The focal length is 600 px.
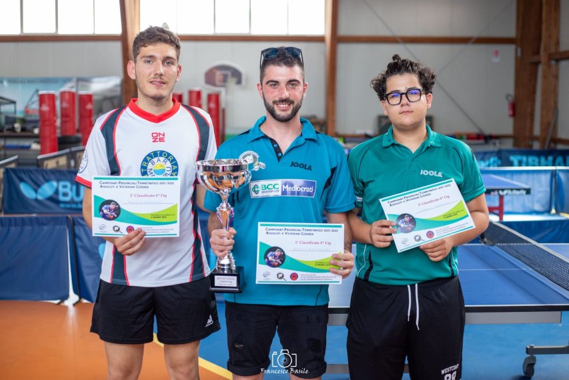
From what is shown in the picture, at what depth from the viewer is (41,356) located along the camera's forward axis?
5129 mm

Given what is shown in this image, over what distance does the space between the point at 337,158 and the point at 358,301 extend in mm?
680

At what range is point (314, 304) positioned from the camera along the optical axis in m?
2.78

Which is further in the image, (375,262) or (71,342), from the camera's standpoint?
(71,342)

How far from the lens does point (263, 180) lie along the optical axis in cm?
275

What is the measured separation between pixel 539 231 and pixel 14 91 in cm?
1669

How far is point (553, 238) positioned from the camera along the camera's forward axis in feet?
23.6

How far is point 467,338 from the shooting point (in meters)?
5.52

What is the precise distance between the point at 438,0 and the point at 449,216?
56.3 feet

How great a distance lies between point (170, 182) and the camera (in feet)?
9.23

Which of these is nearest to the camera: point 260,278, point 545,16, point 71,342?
point 260,278

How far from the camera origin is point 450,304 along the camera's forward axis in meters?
2.79

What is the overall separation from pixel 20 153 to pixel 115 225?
55.2ft

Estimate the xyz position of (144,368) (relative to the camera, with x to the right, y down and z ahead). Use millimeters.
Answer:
(-1121, 1431, 4840)

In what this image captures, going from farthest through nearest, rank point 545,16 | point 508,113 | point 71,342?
point 508,113 > point 545,16 > point 71,342

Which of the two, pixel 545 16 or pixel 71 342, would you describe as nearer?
pixel 71 342

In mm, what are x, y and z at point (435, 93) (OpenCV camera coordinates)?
(4663, -2979, 18625)

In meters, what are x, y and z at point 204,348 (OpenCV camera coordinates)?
(-0.69, 1.38, 5.24)

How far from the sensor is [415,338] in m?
2.77

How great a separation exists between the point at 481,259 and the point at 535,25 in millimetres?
15459

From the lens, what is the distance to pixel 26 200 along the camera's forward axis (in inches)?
339

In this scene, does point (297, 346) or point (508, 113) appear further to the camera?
point (508, 113)

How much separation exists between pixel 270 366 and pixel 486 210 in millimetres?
2366
